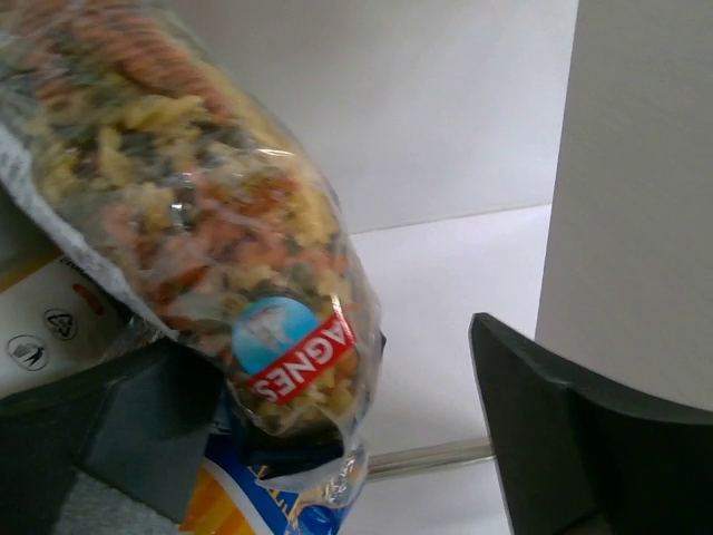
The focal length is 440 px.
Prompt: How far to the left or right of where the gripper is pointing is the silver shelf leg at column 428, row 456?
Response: 75 millimetres right

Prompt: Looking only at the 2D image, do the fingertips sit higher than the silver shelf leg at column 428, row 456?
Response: Yep

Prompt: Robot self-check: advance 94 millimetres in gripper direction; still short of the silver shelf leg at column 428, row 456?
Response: Nope

